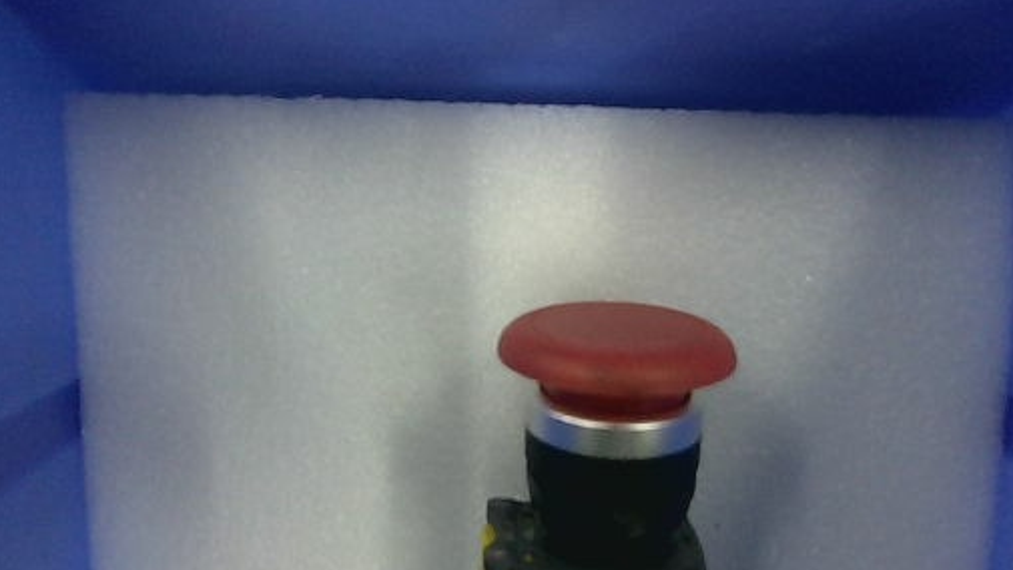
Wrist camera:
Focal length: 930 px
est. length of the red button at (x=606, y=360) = 4.1 centimetres
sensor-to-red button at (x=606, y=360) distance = 15.4 centimetres
